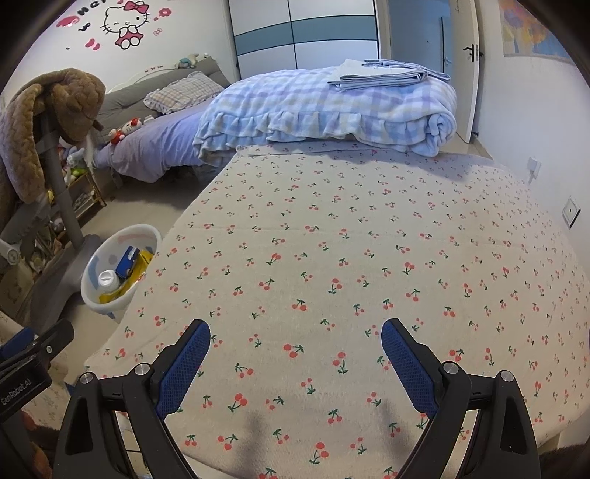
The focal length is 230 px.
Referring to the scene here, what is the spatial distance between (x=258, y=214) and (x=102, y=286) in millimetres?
291

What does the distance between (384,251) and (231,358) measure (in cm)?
19.9

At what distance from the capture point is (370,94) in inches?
14.01

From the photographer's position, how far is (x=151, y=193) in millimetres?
1149

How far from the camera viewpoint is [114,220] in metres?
1.027

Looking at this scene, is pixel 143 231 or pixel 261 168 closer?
pixel 143 231

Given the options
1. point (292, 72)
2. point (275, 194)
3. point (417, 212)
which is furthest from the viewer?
point (292, 72)

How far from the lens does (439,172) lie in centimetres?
37.4

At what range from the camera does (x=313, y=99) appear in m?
0.403

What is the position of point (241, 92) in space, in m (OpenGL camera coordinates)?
(-0.151, 0.455, -0.483)

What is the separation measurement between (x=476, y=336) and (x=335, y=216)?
0.754 ft

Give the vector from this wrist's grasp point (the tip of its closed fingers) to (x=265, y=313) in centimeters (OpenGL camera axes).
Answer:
(-3.1, -1.5, -8.3)

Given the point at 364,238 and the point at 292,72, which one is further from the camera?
the point at 292,72

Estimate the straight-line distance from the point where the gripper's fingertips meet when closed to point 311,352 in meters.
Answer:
0.069

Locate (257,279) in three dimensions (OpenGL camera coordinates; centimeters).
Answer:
(-4.2, -2.1, -24.2)

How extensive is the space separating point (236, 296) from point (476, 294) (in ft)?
0.869

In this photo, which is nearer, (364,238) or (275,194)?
(364,238)

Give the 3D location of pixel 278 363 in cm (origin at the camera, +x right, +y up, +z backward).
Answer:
(-1.6, -8.8, -17.7)

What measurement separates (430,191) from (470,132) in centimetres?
199.3

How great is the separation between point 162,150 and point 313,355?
1005mm

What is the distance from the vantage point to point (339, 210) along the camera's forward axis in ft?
1.022

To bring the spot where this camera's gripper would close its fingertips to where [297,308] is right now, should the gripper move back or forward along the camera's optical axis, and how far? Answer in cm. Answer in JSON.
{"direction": "forward", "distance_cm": 8.3}

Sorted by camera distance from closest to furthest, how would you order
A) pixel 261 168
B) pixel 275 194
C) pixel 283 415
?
pixel 283 415, pixel 275 194, pixel 261 168

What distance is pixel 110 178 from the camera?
4.245ft

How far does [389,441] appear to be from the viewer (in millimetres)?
119

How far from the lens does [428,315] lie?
19.0 cm

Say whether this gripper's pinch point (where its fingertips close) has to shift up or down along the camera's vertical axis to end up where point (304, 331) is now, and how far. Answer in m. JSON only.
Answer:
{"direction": "down", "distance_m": 0.028}
